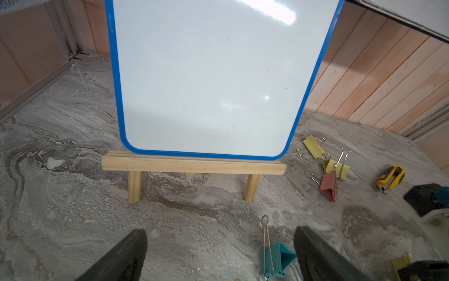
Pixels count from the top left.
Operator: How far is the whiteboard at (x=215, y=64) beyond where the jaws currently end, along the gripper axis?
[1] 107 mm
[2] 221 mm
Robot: 1
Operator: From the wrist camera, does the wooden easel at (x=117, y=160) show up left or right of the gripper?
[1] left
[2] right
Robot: 1
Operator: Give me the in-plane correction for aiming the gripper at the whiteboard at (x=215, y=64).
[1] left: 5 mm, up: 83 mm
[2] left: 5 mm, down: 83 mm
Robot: 1
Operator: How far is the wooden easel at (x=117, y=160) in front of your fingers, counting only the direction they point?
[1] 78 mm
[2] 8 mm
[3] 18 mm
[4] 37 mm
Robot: 1
